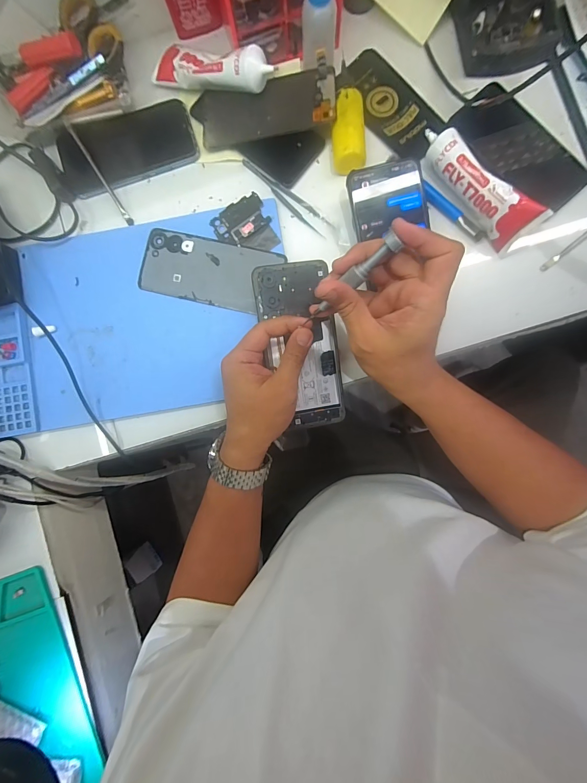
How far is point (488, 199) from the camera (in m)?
0.339
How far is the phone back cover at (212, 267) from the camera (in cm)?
38.1
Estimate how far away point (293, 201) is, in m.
0.387
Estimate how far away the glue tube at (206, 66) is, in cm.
37.0
